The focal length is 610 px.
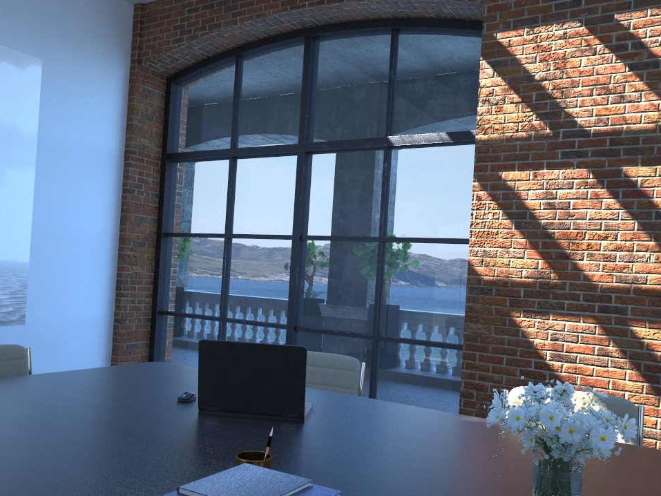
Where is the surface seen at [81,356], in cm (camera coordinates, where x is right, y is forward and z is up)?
(-242, 592, -105)

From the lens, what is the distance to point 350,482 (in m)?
1.56

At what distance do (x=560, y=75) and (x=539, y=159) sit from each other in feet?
1.84

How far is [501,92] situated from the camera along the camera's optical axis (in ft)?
14.0

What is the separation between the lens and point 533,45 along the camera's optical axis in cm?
418

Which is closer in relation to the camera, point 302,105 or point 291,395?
point 291,395

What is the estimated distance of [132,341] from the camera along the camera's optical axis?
6309 millimetres

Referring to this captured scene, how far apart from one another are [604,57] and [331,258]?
8.72ft

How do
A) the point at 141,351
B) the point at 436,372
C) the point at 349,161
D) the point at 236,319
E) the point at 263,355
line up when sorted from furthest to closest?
1. the point at 141,351
2. the point at 236,319
3. the point at 349,161
4. the point at 436,372
5. the point at 263,355

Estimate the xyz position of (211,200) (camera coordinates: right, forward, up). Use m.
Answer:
(-1.21, 6.29, 0.48)

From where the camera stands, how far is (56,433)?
6.09 feet

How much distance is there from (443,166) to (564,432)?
150 inches

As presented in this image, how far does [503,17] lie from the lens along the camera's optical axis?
170 inches

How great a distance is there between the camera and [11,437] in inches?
70.3

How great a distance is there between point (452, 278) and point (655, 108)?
1.86 m

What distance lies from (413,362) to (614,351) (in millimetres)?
1660

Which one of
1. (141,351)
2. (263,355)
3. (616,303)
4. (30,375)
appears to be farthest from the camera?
(141,351)

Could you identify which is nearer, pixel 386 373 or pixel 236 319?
pixel 386 373

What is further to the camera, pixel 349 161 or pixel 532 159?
pixel 349 161

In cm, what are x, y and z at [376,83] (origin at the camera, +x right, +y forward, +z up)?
(40, 537, 142)

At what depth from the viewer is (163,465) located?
1.61 m

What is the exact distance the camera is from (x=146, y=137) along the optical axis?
21.1ft

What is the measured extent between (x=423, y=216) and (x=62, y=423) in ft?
11.7
